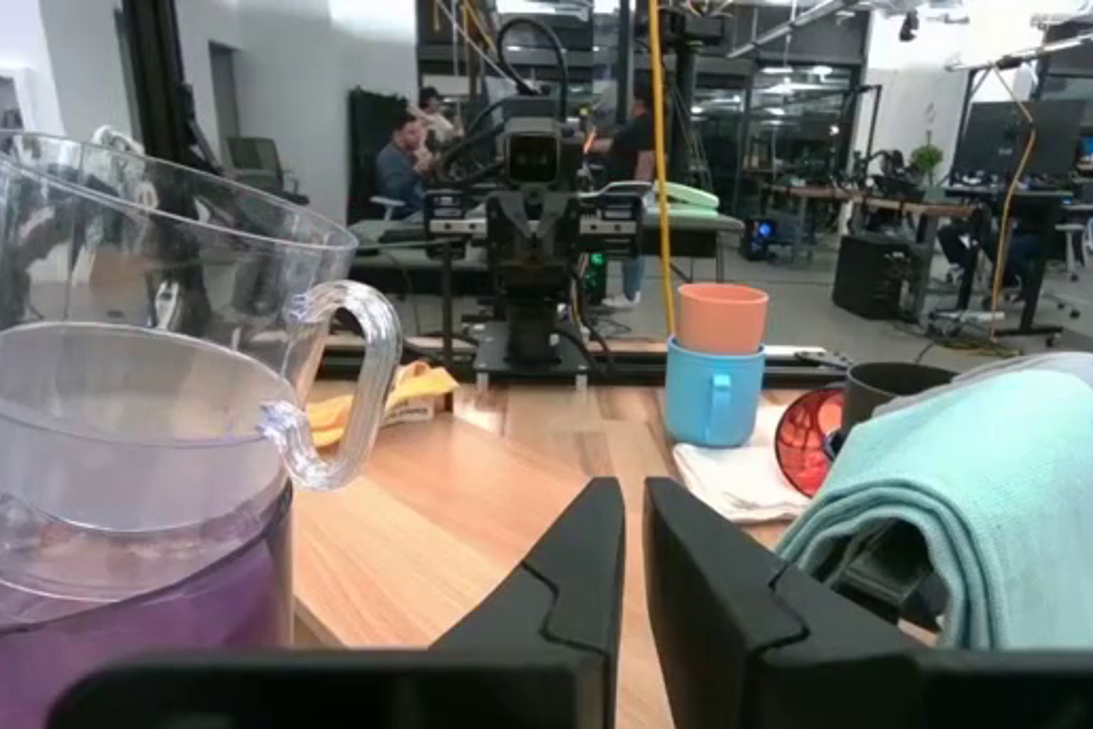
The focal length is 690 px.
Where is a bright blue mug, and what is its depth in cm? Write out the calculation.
Pixel: (714, 382)
Edges: (667, 389), (757, 400)
Apparent size = √((757 - 667)² + (400 - 389)²) = 91 px
Real size ≈ 7.9 cm
Distance = focal length × real size / apparent size = 690 × 7.9 / 91 = 59.9 cm
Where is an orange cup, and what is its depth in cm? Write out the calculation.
Pixel: (723, 308)
Edges: (679, 314), (766, 323)
Apparent size = √((766 - 679)² + (323 - 314)²) = 87 px
Real size ≈ 7.5 cm
Distance = focal length × real size / apparent size = 690 × 7.5 / 87 = 59.5 cm
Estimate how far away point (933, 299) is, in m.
5.284
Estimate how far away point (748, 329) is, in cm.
58.0
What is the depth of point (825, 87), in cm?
541.0
